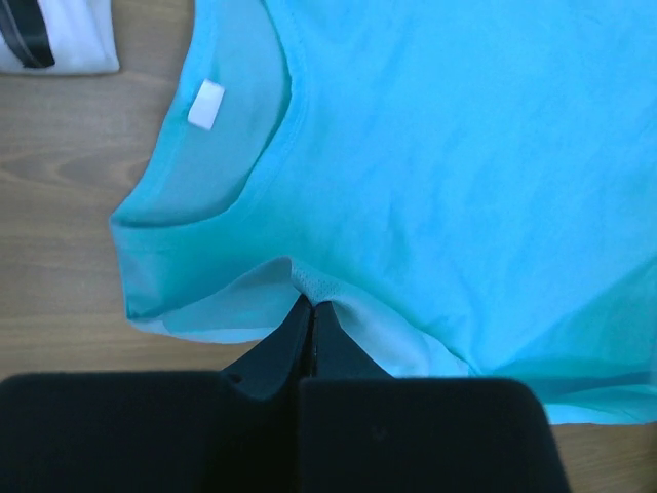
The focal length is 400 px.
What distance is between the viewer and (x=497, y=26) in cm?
28.1

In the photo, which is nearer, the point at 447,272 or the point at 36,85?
the point at 36,85

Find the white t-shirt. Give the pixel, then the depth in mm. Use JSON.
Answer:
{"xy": [58, 40], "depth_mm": 184}

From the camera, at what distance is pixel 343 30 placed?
0.25m

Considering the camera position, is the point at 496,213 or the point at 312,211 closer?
the point at 312,211

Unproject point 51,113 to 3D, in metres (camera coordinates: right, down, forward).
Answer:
(-0.152, -0.075, 0.217)

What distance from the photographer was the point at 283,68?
247 mm

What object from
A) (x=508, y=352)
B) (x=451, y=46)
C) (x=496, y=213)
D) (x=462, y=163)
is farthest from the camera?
(x=508, y=352)

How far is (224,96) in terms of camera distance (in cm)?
24.1

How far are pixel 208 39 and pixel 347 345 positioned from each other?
8.28 inches

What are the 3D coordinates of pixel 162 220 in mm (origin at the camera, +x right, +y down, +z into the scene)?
(-105, -19, 250)

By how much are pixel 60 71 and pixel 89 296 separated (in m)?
0.13

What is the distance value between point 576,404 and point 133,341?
401mm

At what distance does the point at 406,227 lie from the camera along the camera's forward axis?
0.30m

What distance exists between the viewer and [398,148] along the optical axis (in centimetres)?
28.4

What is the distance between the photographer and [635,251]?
39.1cm

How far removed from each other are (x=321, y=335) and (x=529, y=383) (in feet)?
1.17

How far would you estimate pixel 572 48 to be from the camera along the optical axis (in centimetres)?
30.5
